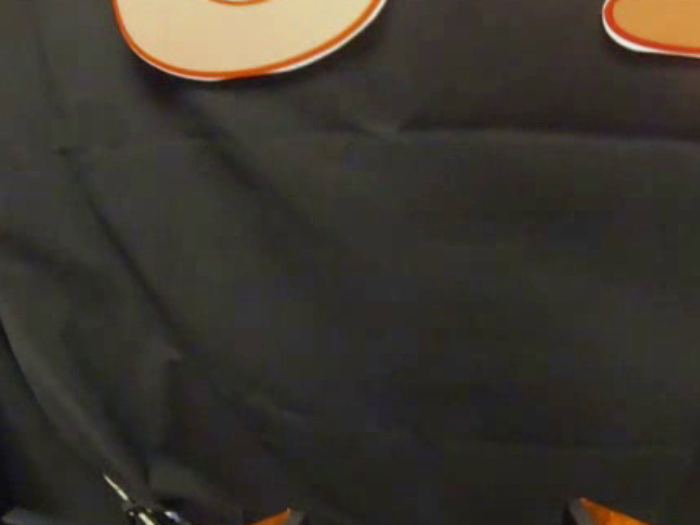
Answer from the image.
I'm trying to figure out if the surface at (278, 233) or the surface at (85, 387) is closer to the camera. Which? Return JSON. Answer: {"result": "surface at (278, 233)"}
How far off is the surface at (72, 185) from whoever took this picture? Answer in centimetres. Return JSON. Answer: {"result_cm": 50.7}
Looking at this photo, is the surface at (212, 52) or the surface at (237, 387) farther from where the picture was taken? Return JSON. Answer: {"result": "surface at (237, 387)"}
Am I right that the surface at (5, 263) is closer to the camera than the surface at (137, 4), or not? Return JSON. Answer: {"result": false}
